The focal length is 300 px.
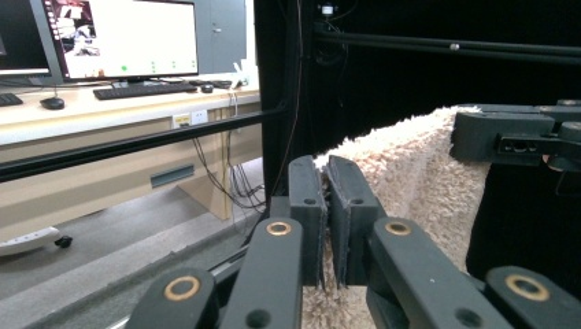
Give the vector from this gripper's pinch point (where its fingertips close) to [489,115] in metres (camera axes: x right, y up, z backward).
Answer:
(0.087, 0.031, -0.030)

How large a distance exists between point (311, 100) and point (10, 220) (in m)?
1.24

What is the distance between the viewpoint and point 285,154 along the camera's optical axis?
142.6cm

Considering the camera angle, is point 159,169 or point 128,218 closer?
point 159,169

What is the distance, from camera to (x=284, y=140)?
4.620 feet

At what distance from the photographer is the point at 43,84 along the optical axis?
1326 millimetres

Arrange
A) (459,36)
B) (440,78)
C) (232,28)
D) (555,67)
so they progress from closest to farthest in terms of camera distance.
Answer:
(555,67), (459,36), (440,78), (232,28)

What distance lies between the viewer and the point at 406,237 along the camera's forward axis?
0.07 m

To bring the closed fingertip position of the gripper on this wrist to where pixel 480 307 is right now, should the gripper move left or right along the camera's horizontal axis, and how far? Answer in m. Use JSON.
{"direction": "right", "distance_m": 0.021}

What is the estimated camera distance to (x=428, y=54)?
1.05 meters

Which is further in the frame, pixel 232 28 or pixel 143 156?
pixel 232 28

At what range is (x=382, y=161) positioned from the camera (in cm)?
13.4

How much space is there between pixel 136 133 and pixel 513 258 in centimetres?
149.3

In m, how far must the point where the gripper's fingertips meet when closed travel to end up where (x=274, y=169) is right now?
1.37

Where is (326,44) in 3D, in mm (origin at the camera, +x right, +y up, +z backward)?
(155, 519, -1282)

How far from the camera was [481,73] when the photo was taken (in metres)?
0.95

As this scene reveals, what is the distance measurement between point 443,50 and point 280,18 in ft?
2.07

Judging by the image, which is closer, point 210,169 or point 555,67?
point 555,67

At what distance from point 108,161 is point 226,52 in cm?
346.8

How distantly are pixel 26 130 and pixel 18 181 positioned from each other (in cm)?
20.7

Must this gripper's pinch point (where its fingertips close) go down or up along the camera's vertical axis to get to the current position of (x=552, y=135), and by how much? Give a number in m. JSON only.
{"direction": "up", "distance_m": 0.021}

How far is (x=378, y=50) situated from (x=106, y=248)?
1579 millimetres

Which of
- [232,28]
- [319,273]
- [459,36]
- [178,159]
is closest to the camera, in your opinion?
[319,273]

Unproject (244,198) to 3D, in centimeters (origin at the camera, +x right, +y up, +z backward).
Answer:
(-30.7, -22.0, -197.3)

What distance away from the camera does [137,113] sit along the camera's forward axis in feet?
3.89

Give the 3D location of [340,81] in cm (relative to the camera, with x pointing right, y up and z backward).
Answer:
(22.2, 37.3, -133.1)

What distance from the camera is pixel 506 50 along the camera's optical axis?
81.7cm
